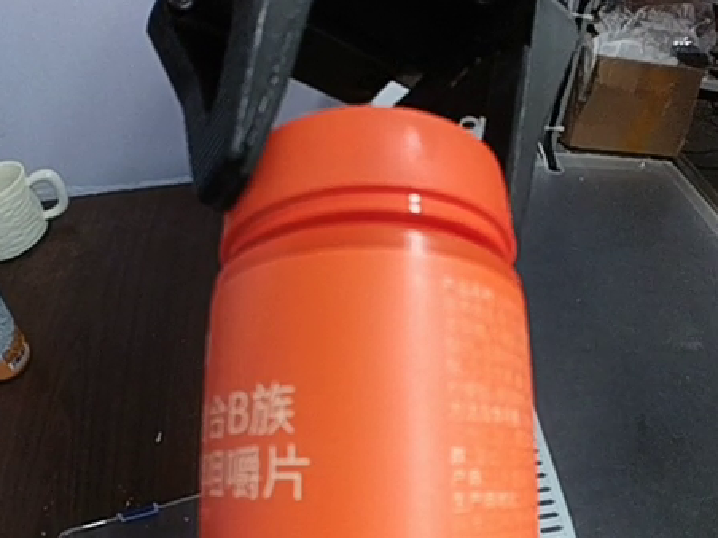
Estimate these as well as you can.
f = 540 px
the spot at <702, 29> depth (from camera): 63 centimetres.
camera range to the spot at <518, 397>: 7 centimetres.
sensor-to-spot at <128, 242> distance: 57 centimetres.
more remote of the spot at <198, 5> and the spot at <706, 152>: The spot at <706, 152>.
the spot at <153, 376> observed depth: 44 centimetres.
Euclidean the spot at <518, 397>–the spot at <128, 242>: 58 centimetres.
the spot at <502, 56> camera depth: 12 centimetres.
